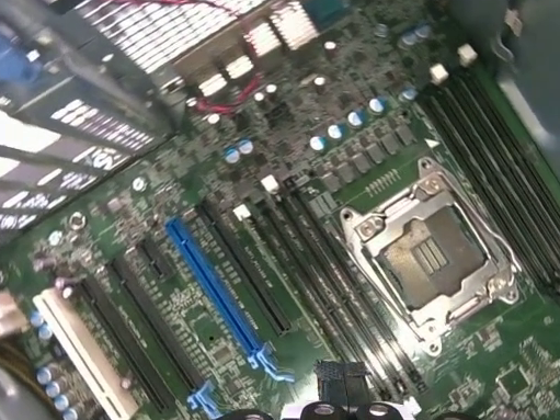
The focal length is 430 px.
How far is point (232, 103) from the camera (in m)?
0.257
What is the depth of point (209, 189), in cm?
25.7
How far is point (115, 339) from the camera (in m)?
0.246
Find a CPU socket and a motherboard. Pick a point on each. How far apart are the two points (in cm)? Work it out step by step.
CPU socket: at (426, 249), depth: about 25.7 cm
Motherboard: at (376, 216), depth: about 25.5 cm
Difference in the image plane: about 3.6 cm
Depth difference = 25.7 - 25.5 = 0.2 cm
Total distance = sqrt(difference in the image plane^2 + depth difference^2) = sqrt(3.6^2 + 0.2^2) = 3.6 cm
